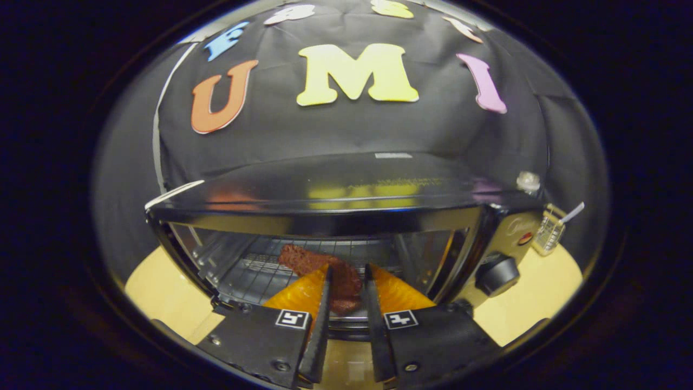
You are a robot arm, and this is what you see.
**Tell me which of the point at (340, 67) and the point at (488, 205) is more distant from the lens.**
The point at (340, 67)

**I'm trying to tell which is farther from the camera, the point at (410, 226) or the point at (273, 280).**
The point at (273, 280)

**Is it the point at (319, 145) or the point at (341, 234) that's farther from the camera?**
The point at (319, 145)

**How far off is the point at (256, 134) from whoever took this picture? I need it in millimetres.**
406 mm

